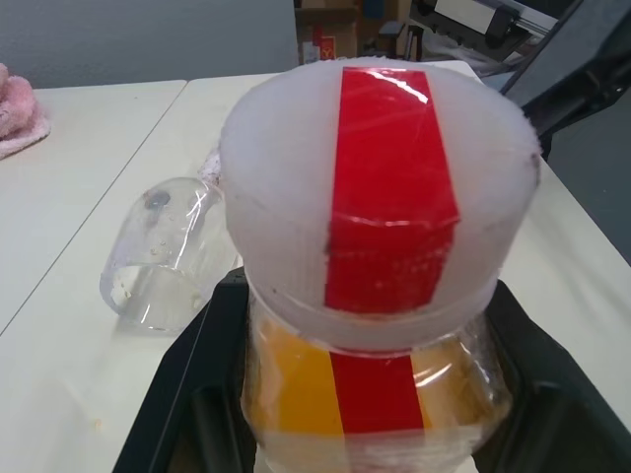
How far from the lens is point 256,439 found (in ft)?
0.21

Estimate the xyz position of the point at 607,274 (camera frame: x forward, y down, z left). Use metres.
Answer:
(0.242, 0.023, -0.184)

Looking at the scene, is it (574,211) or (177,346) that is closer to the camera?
(177,346)

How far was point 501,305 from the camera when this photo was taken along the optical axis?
0.07 m

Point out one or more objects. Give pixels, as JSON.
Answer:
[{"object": "bottle", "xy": [379, 295]}, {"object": "wine glass", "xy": [162, 251]}]

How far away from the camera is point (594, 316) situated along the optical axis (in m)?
0.22

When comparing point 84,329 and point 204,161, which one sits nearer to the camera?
point 84,329

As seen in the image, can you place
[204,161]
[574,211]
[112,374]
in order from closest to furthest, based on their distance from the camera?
[112,374] < [574,211] < [204,161]

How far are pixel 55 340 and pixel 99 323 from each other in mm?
26

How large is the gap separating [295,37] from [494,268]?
0.70 m

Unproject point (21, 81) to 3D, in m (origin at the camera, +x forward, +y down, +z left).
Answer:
(0.473, -0.192, 0.358)

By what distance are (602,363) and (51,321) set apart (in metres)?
0.32

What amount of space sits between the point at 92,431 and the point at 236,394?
180 mm

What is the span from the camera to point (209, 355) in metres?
0.06

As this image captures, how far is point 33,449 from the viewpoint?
188 millimetres

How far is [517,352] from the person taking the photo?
0.06m

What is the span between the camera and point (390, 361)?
6.1 centimetres

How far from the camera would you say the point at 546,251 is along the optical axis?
0.26 metres
